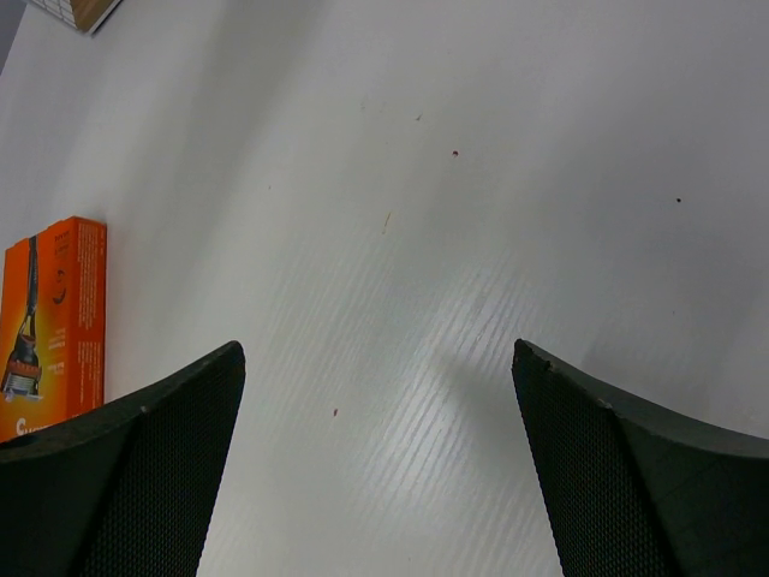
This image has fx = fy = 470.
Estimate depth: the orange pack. Around 0.337m.
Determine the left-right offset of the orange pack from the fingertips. 0.235m to the left.
